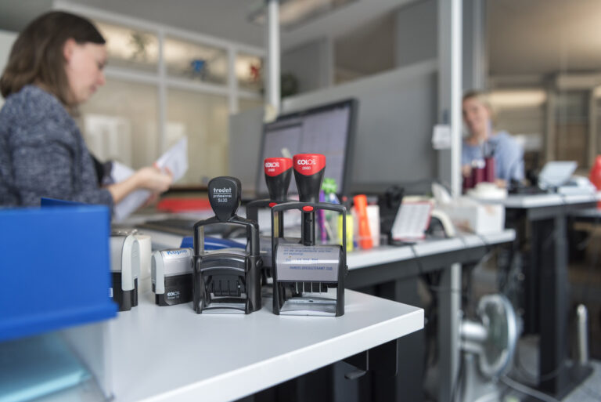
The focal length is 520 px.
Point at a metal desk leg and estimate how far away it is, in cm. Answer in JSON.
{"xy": [552, 302], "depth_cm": 222.6}
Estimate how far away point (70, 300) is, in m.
0.661
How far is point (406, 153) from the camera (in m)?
1.878
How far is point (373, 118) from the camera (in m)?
1.965
